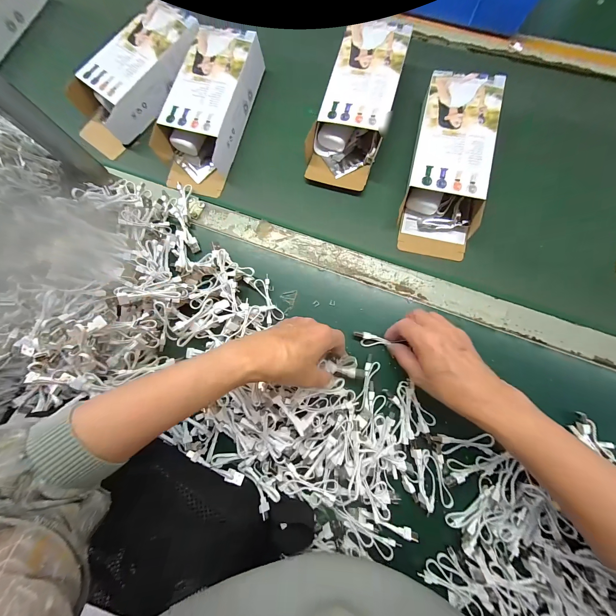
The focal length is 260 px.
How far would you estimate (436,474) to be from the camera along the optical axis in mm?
312

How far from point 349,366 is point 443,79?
16.61 inches

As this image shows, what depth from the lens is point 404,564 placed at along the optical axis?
29.3 cm

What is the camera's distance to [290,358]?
236 millimetres

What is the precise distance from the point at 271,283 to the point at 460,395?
0.261 m

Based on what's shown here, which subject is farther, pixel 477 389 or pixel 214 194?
pixel 214 194

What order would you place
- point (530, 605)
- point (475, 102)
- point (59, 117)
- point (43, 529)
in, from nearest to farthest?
point (43, 529) < point (530, 605) < point (475, 102) < point (59, 117)

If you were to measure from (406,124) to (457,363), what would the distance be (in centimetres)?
37.4

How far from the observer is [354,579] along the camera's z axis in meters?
0.242

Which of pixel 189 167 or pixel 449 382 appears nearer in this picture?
pixel 449 382

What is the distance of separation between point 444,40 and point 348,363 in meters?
0.561

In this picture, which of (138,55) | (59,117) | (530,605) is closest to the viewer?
(530,605)

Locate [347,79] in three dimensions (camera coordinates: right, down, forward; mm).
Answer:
(57, -331, 376)

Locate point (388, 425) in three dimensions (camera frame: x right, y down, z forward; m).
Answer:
(0.095, 0.139, 0.306)

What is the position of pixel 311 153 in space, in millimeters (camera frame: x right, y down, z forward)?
(6, -240, 405)

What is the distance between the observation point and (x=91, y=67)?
40.5 cm

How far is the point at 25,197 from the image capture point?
0.370m

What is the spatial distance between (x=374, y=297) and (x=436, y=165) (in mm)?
192

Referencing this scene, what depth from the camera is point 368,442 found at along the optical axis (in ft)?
0.969

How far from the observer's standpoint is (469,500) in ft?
1.007

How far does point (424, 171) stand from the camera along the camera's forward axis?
1.130 ft

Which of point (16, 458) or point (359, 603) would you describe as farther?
point (359, 603)

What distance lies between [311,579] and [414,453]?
0.538 ft
